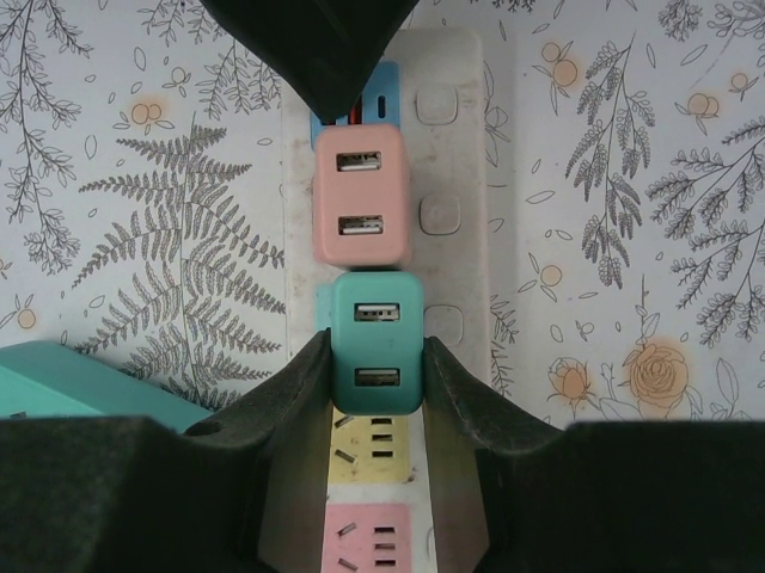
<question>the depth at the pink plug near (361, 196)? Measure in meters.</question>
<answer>Depth: 0.131 m.</answer>
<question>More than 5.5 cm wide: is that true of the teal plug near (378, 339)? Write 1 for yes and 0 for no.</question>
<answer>0</answer>
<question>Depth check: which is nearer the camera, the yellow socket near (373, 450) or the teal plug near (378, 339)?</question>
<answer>I'd say the teal plug.</answer>
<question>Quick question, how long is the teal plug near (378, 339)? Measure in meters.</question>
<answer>My estimate is 0.040 m.</answer>
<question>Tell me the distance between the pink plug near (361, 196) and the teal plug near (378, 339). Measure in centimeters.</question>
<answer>They're about 4.0 cm apart.</answer>
